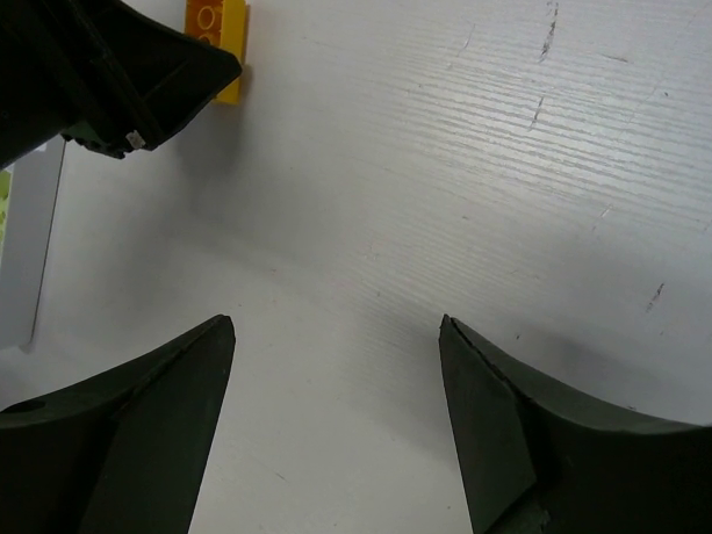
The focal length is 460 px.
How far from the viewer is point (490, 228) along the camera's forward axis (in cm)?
24.0

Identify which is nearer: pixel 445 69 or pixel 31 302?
pixel 445 69

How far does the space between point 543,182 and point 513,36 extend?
73mm

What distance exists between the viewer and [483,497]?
0.099 m

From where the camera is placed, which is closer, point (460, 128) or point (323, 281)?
point (460, 128)

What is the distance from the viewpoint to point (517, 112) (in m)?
0.228

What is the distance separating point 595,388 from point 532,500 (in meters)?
0.179

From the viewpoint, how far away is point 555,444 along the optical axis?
2.54 inches

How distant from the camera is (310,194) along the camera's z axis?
0.942ft

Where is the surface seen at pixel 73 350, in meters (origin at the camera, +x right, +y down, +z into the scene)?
(-0.267, 0.078, 0.424)

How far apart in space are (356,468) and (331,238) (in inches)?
5.94

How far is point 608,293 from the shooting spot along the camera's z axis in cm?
21.8

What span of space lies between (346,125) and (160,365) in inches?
8.06

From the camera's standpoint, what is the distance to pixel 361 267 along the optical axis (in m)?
0.277

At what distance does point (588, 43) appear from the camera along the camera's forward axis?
21.1 cm

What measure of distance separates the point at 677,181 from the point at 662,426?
17.8 cm

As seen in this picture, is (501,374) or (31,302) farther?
(31,302)

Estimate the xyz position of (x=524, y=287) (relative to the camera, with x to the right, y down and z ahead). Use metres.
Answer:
(0.087, 0.011, 0.235)

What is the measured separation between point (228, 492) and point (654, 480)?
365 mm

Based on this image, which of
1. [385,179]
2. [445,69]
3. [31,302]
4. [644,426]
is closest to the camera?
[644,426]

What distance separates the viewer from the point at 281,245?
302 millimetres

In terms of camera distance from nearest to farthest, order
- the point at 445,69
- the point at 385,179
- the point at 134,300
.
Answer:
the point at 445,69
the point at 385,179
the point at 134,300

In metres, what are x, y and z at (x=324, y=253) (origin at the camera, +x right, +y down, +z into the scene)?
(-0.020, -0.008, 0.287)
